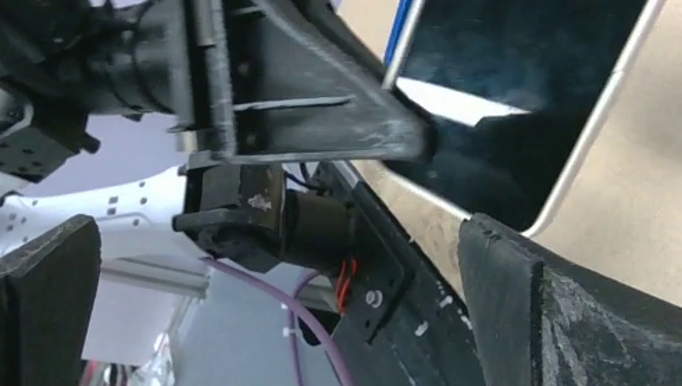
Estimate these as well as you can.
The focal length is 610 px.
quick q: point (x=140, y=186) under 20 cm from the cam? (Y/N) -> N
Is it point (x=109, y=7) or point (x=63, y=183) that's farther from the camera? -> point (x=63, y=183)
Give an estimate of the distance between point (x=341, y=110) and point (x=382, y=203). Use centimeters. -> 28.7
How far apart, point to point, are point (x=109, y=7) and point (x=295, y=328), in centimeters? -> 36.9
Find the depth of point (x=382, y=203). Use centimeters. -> 51.7
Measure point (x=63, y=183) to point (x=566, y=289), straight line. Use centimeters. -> 73.0
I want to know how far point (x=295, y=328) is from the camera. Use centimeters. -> 57.5
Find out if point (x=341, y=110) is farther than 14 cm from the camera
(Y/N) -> Y
